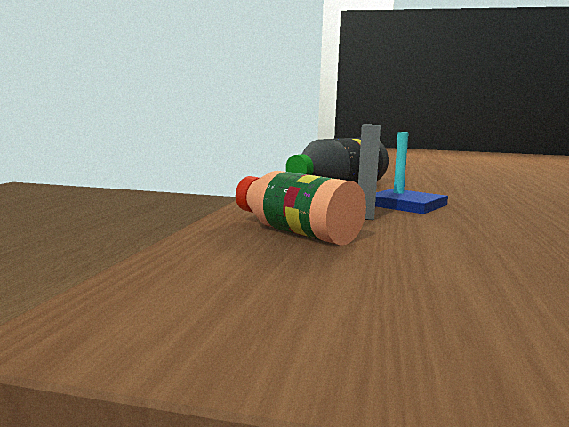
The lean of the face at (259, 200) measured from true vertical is 5 degrees.
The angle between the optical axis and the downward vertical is 78 degrees.
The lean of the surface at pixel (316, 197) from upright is 32 degrees.
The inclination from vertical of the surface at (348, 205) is 0 degrees.
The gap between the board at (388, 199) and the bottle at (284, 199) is 12.0 cm.
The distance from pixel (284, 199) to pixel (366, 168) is 10.5 cm.
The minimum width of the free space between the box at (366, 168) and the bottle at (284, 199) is 5.5 cm.
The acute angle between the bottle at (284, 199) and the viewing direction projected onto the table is 46 degrees.
